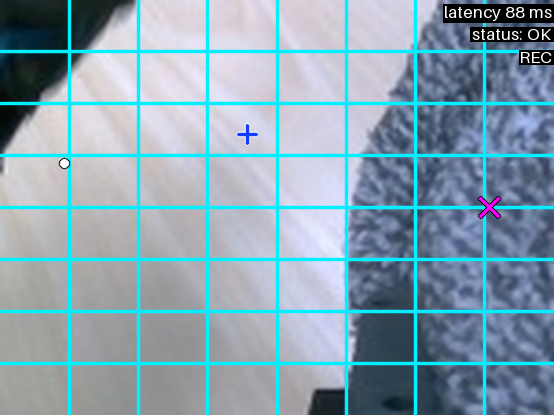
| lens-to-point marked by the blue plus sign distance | 295mm. |
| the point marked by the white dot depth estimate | 313mm. |
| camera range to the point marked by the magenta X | 85mm. |
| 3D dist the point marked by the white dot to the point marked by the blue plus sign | 70mm. |
